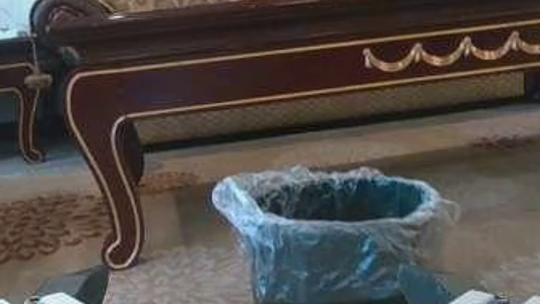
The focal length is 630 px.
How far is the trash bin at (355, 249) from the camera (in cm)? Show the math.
True size: about 20.4 cm
Edge pixels: (243, 249), (441, 249)
Size in pixels = 441 - 243 = 198 px
Distance from the camera = focal length * true size / size in pixels = 630 * 20.4 / 198 = 64.9 cm
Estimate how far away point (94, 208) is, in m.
1.813
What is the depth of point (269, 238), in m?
0.652
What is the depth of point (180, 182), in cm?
200.4
